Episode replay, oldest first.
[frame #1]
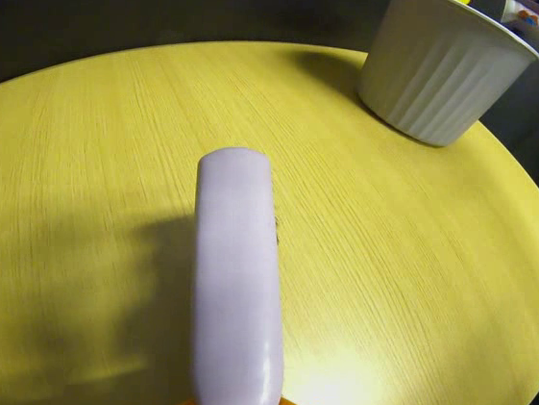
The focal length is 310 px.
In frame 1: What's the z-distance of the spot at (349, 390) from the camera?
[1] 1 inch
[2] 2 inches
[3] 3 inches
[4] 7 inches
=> 4
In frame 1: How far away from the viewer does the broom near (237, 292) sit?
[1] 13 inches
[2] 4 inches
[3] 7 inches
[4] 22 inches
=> 2
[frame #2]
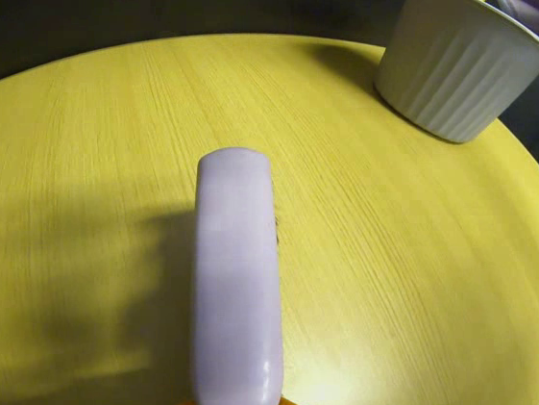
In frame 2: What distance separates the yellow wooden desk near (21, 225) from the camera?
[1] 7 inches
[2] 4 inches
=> 1
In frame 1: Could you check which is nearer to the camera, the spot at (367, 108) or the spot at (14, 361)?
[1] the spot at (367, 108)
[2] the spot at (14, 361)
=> 2
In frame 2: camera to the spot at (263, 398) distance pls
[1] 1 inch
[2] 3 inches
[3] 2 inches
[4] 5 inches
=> 2
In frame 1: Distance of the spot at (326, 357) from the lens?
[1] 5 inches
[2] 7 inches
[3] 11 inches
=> 2
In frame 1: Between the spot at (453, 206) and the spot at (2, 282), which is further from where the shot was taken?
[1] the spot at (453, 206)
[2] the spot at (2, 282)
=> 1
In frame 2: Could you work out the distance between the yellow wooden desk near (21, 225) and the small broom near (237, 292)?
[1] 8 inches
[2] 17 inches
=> 1
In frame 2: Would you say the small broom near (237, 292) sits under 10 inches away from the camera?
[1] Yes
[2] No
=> 1
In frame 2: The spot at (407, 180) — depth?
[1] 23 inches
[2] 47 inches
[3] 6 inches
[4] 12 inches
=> 4
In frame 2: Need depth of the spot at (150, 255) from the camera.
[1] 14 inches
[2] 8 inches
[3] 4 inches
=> 2
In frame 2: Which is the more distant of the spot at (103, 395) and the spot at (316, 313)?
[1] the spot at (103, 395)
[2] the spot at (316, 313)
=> 2
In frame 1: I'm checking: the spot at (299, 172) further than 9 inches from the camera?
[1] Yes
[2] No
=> 1
